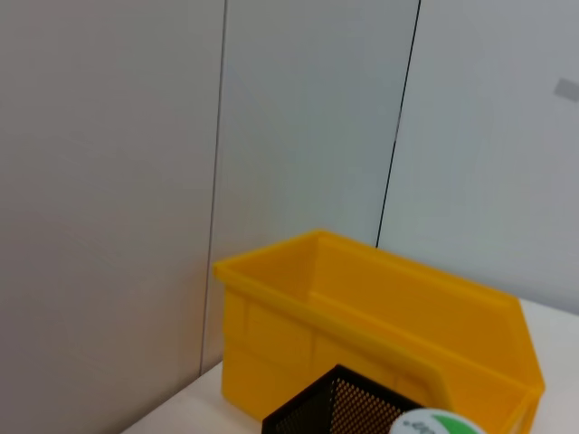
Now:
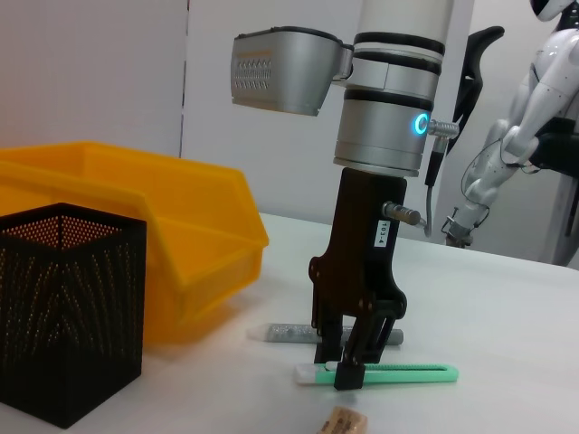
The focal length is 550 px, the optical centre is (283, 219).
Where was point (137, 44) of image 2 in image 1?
[362, 104]
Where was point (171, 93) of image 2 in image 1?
[383, 147]
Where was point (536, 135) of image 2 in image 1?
out of view
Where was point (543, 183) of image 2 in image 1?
out of view
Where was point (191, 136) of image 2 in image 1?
[398, 191]
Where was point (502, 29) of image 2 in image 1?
out of view
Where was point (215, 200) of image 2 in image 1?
[478, 327]
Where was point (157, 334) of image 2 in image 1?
out of view
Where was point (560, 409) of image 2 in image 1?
out of view
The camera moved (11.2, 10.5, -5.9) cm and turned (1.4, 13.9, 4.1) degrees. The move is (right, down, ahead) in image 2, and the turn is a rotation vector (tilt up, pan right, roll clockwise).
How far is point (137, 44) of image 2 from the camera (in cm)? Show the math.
Same point in image 1: (362, 104)
Lens distortion: small
Without the rotation = (362, 104) rotated by (-1.4, -13.9, -4.1) degrees = (220, 118)
Shift in x = 220 - 137 = 83 px
Pixels from centre = 220 - 283 = -63 px
Depth = (focal length * move right - pixels from centre * move ahead) / shift = (550 * 11.2 - (-63) * (-5.9)) / 83 = (6160 - 371.7) / 83 = 5788.3 / 83 = 69.7 cm
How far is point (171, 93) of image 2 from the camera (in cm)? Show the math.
Same point in image 1: (383, 147)
Lens distortion: small
Without the rotation = (383, 147) rotated by (-1.4, -13.9, -4.1) degrees = (244, 159)
Shift in x = 244 - 171 = 73 px
Pixels from centre = 244 - 283 = -39 px
Depth = (focal length * move right - pixels from centre * move ahead) / shift = (550 * 11.2 - (-39) * (-5.9)) / 73 = (6160 - 230.1) / 73 = 5929.9 / 73 = 81.2 cm
